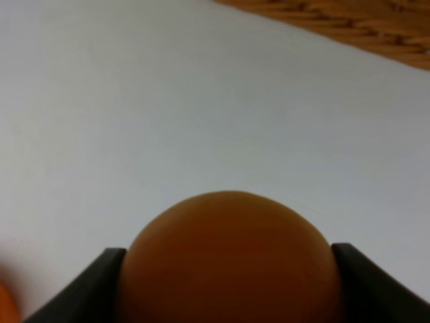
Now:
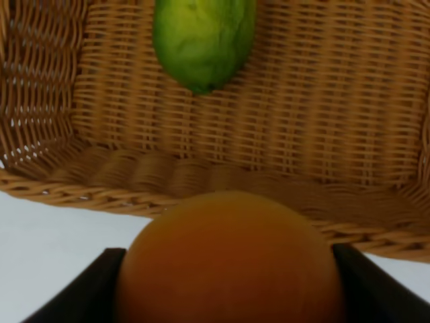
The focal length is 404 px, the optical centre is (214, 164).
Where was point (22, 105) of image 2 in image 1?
out of view
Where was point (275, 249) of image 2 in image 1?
moved
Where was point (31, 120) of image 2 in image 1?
out of view
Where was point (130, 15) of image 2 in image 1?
out of view
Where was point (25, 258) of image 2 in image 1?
[43, 60]
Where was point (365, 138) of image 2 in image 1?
out of view
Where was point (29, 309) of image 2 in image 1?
[45, 116]
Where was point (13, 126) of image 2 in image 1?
out of view
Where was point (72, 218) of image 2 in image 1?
[99, 20]
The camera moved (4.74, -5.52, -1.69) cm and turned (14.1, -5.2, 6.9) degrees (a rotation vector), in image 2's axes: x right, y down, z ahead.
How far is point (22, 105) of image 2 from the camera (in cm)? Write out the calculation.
Same point in image 1: out of view, so can't triangulate
Depth ~ 25.2 cm
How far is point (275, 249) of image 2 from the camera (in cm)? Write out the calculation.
Same point in image 1: it moved, so can't triangulate
Depth ~ 9.2 cm
